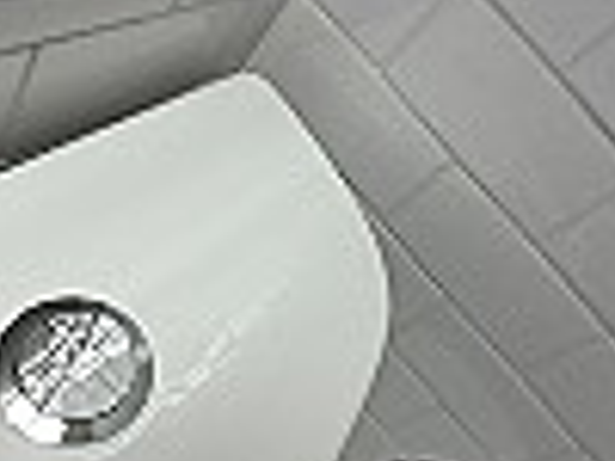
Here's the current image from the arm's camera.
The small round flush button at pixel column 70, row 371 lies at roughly twenty-one centimetres from the camera.
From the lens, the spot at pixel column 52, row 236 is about twenty-four centimetres away.
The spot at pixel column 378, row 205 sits forty-two centimetres from the camera.
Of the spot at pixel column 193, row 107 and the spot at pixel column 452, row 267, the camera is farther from the spot at pixel column 452, row 267.
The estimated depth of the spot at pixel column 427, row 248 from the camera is forty-one centimetres.
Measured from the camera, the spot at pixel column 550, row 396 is forty centimetres away.
